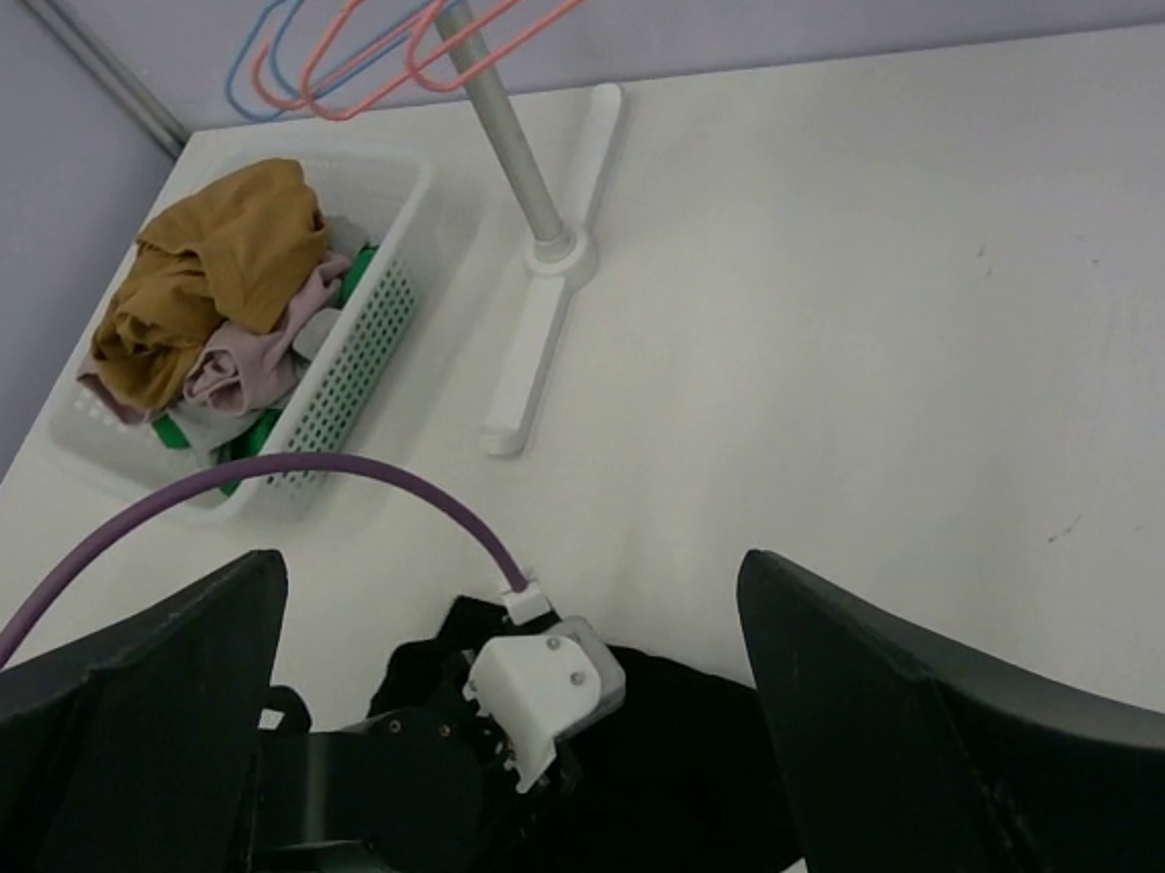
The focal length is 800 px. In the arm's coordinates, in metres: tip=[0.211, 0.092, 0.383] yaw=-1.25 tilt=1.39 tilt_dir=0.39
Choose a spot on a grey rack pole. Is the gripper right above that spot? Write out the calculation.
Grey rack pole: pixel (485, 88)
Going straight down, the gripper lands at: (749, 788)
Offset right in the image ≈ -0.084 m
Offset up in the image ≈ 0.400 m
Image right, in the arm's axes = (cos(yaw), sin(yaw)) = (cos(-1.25), sin(-1.25)) = (0.315, -0.949)
Image up, in the arm's axes = (-sin(yaw), cos(yaw)) = (0.949, 0.315)
Move = offset right · image right + offset up · image up = -0.084 · (0.315, -0.949) + 0.400 · (0.949, 0.315) = (0.353, 0.206) m
Target = tip + move = (0.211, 0.092) + (0.353, 0.206) = (0.564, 0.298) m
Length of the move = √(0.353² + 0.206²) = 0.409 m
Lined up (within 0.02 m)? 0.409 ≥ 0.02, so no
